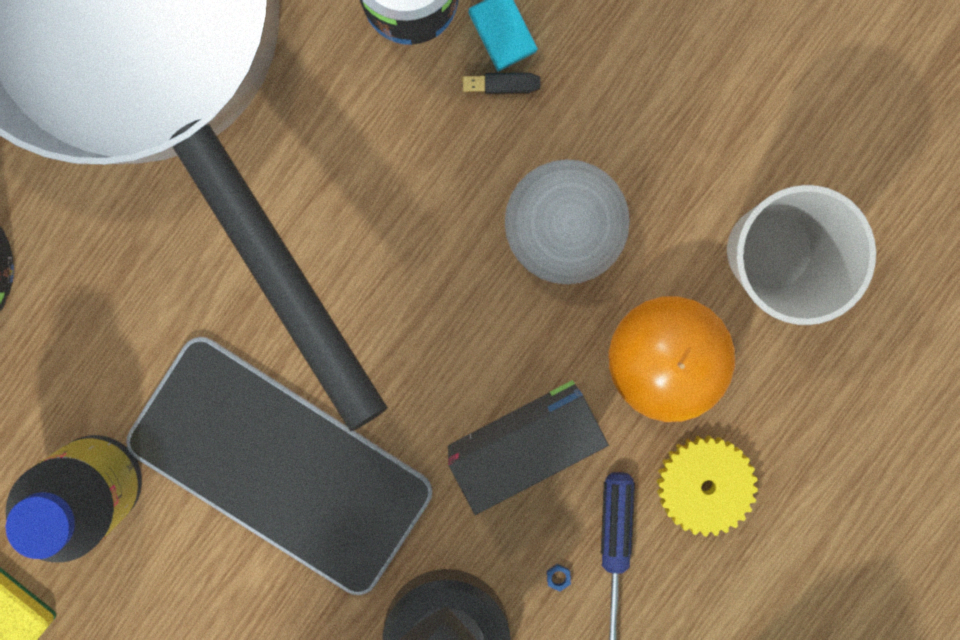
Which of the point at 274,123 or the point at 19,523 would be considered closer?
the point at 19,523

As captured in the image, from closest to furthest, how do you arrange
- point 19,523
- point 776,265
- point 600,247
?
point 19,523, point 600,247, point 776,265

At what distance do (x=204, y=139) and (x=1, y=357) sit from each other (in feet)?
0.645

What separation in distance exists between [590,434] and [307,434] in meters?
0.165

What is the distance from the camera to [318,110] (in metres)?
0.931

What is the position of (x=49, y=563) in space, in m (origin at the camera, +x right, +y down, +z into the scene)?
(-0.241, 0.136, 0.945)

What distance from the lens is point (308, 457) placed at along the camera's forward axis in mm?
936

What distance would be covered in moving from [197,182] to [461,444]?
205 mm

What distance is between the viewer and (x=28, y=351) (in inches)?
36.88

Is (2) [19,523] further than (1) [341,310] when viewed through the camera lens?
No

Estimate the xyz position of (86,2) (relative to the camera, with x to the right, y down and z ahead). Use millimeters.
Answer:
(-215, -173, 920)

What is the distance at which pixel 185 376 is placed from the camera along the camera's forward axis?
0.931m

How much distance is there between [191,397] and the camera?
0.932m

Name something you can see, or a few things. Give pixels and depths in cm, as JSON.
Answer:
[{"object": "nut", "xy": [560, 585], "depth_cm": 94.7}, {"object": "block", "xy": [502, 31], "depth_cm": 90.8}]

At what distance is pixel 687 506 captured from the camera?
3.076 ft

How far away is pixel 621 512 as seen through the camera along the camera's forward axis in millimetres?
934

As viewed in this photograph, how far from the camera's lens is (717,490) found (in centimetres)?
93.7

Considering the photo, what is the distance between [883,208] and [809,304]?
0.314ft
